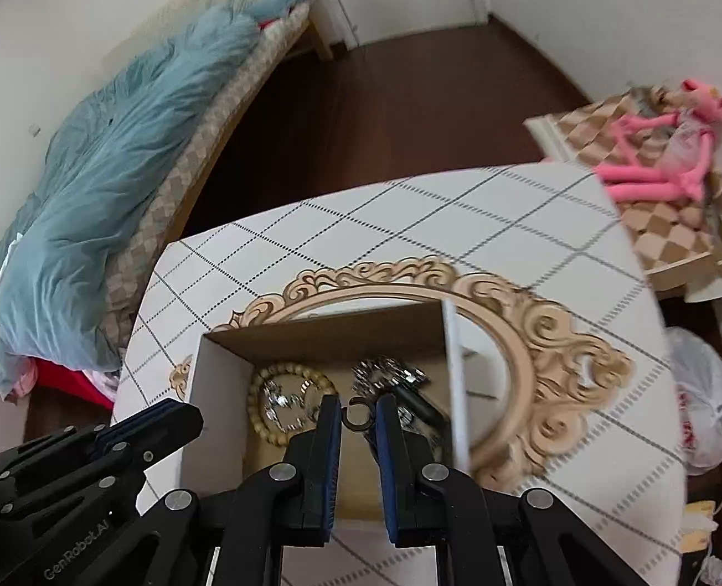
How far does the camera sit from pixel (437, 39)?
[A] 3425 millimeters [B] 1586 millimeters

B

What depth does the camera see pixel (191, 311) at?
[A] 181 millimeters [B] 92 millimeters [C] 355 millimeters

C

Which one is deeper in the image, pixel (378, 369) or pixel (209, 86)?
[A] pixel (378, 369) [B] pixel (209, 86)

B

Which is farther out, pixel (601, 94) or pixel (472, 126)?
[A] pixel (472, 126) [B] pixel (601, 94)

A

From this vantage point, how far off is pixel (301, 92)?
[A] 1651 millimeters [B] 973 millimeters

A

